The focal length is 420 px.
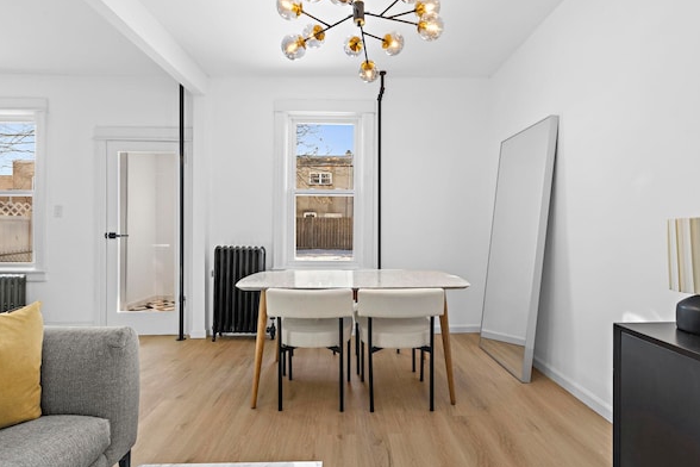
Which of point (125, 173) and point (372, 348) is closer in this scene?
point (372, 348)

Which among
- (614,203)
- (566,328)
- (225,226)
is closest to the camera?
(614,203)

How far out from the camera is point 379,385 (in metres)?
3.04

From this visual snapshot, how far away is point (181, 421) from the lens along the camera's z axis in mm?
2493

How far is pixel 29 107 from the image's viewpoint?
450 centimetres

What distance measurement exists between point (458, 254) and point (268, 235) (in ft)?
6.83

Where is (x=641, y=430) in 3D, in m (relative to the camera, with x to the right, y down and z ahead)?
(1.09, 0.73, 1.54)

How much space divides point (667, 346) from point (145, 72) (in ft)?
16.0

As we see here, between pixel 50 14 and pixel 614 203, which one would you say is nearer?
pixel 614 203

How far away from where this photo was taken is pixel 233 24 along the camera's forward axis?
11.0ft

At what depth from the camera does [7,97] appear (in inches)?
178

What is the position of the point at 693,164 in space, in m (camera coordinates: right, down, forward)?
(1.56, -0.31, 1.87)

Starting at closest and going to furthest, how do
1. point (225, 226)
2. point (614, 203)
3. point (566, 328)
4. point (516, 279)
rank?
1. point (614, 203)
2. point (566, 328)
3. point (516, 279)
4. point (225, 226)

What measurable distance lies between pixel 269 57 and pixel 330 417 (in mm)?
3217

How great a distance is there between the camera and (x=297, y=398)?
282 centimetres

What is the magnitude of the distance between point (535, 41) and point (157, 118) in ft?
12.5

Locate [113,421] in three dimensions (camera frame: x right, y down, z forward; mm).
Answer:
(-932, 740, 1659)

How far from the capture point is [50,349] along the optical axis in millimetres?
1657

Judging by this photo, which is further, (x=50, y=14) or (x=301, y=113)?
(x=301, y=113)

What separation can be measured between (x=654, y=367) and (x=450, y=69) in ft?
11.7

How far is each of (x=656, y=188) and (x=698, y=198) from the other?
268 millimetres

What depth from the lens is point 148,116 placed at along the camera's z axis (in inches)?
180

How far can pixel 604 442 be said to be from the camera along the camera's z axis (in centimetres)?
219
